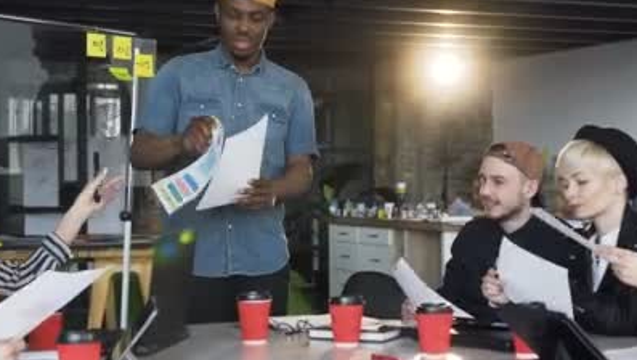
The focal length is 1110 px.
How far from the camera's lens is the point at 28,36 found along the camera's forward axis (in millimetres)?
7490

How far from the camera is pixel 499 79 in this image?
406 inches

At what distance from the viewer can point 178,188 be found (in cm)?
275

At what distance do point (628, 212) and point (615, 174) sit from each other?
0.34ft

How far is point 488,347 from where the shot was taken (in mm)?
2577

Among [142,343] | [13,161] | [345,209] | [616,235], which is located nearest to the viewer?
[142,343]

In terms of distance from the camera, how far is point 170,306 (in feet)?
8.23

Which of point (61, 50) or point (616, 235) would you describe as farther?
point (61, 50)

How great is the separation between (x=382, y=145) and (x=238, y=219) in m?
7.50

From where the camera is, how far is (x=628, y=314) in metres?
2.77

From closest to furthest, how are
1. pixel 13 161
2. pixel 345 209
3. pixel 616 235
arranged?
pixel 616 235 < pixel 13 161 < pixel 345 209

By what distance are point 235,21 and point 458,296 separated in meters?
1.05

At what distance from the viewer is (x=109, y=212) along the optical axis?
21.4 feet

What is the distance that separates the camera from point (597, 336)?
9.18 ft

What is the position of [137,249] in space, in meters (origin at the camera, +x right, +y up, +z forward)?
(-0.93, -0.36, 5.74)

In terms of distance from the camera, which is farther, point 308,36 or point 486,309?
point 308,36

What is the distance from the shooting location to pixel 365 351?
259 centimetres

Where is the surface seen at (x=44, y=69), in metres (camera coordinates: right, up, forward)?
(-1.85, 0.74, 7.48)

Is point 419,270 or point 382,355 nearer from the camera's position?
point 382,355

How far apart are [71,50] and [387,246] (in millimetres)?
2853

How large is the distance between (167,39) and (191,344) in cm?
615

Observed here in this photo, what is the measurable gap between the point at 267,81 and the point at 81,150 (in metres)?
4.43

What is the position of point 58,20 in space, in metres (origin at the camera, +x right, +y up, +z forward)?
(-1.76, 1.08, 7.50)
